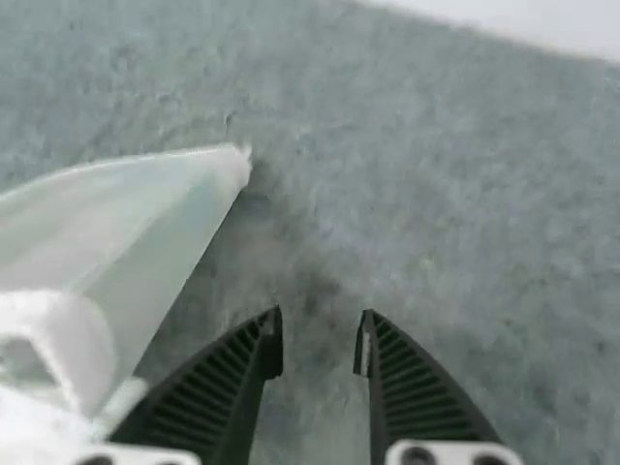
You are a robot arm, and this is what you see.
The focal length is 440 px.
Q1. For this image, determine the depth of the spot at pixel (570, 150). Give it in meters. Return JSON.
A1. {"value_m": 0.287}

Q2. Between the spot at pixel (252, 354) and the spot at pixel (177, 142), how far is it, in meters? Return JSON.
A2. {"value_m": 0.198}

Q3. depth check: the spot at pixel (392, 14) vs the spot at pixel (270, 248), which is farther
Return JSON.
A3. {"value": "spot at pixel (392, 14)"}

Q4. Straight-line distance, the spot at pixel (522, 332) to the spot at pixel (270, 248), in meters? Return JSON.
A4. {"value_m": 0.139}

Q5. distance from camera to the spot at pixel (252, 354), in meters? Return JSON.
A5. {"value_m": 0.107}

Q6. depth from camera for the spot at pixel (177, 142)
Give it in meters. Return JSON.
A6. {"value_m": 0.271}

